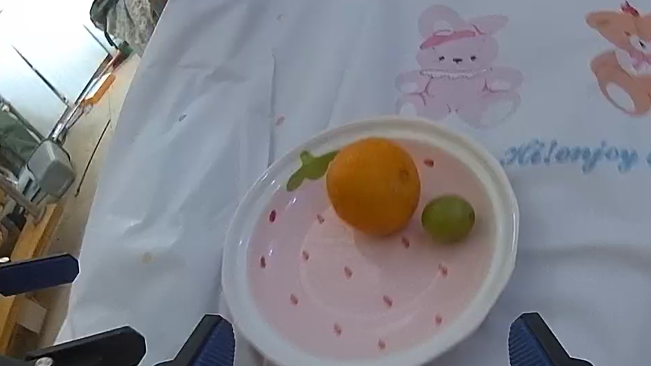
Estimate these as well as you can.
Prompt: If the camera can't move and both are equally far away, which of the green fruit at (447, 217) or the orange at (371, 177) would need a more telephoto setting to fill the picture?
Response: the green fruit

Prompt: If the orange at (371, 177) were tagged 'large' and the green fruit at (447, 217) tagged 'small', would the tags be wrong?
Response: no

